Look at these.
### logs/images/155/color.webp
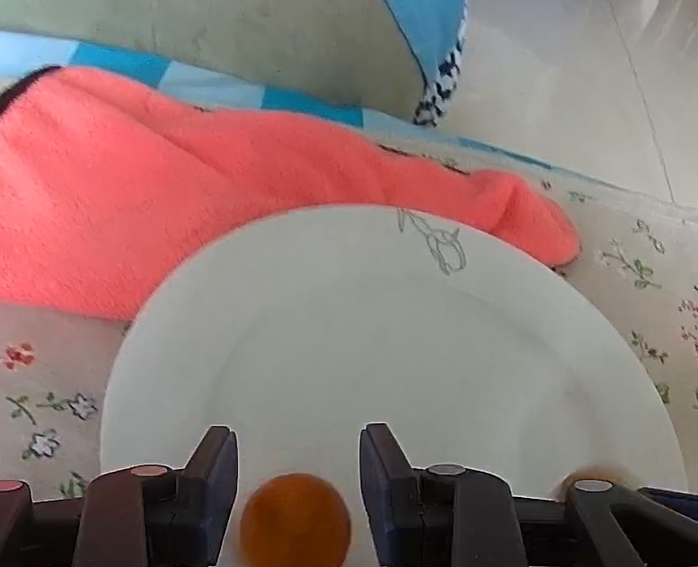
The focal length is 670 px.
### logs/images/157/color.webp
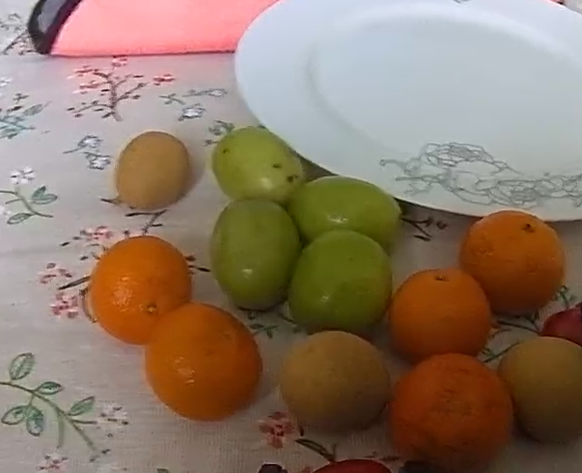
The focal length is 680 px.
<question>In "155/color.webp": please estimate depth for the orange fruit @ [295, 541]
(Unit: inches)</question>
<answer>From the lens, the orange fruit @ [295, 541] is about 5.5 inches away.</answer>
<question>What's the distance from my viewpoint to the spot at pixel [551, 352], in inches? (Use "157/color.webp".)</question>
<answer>The spot at pixel [551, 352] has a depth from the camera of 6.7 inches.</answer>
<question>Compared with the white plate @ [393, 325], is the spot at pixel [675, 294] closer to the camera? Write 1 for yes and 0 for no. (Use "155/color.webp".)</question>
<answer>0</answer>
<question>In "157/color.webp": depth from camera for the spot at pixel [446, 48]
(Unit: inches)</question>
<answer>The camera is separated from the spot at pixel [446, 48] by 12.7 inches.</answer>
